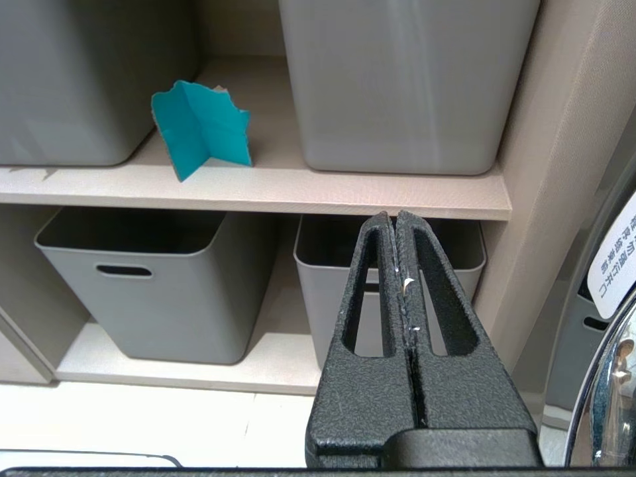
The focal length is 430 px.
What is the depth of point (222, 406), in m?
0.77
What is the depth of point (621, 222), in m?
0.26
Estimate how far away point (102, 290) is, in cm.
64.4
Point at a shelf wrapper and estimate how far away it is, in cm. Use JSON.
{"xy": [201, 130], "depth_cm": 52.6}
